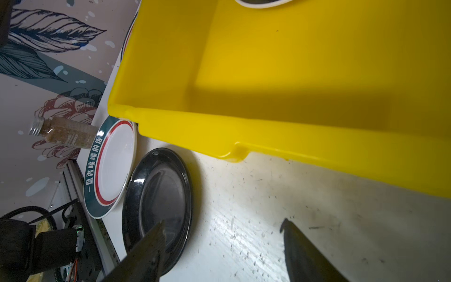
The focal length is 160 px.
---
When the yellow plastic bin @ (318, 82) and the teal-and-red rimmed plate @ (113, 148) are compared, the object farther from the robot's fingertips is the teal-and-red rimmed plate.
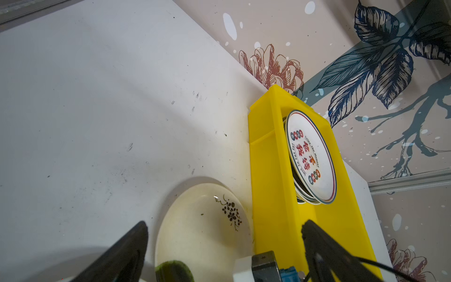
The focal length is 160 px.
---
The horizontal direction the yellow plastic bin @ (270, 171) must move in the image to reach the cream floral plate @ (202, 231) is left.
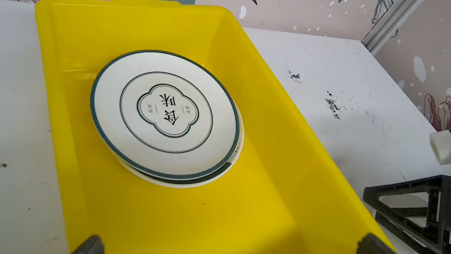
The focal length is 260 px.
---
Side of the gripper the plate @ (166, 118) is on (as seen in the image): left
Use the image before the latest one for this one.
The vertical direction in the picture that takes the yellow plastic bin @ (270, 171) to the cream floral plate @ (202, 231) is down.
